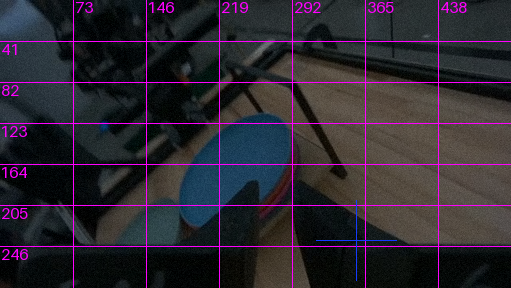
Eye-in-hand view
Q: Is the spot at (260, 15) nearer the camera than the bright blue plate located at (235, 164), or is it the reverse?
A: The bright blue plate located at (235, 164)
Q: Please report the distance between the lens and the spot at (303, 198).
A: 92 millimeters
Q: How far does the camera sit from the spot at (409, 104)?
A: 410 millimeters
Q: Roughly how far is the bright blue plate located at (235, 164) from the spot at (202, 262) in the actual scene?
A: 380 millimeters
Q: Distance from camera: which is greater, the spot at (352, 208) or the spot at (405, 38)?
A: The spot at (405, 38)
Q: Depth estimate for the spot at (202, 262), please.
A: 36 millimeters
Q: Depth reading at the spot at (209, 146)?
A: 452 millimeters
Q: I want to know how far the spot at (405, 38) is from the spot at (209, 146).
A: 2112 millimeters
